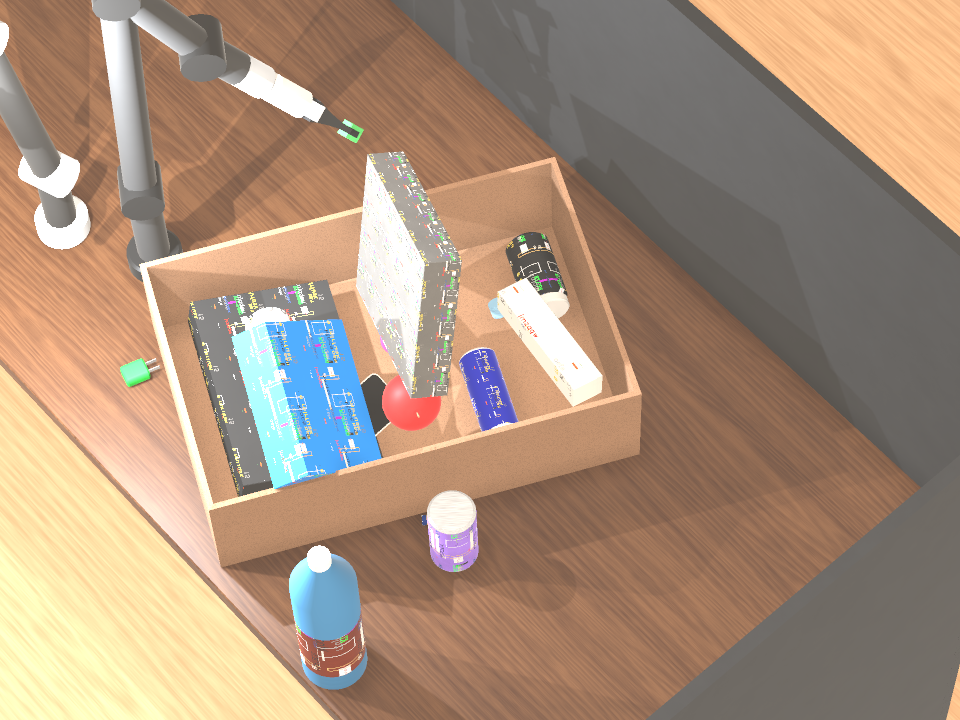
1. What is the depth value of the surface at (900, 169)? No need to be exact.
5.8 metres
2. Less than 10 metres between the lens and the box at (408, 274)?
yes
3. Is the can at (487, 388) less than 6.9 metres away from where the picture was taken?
yes
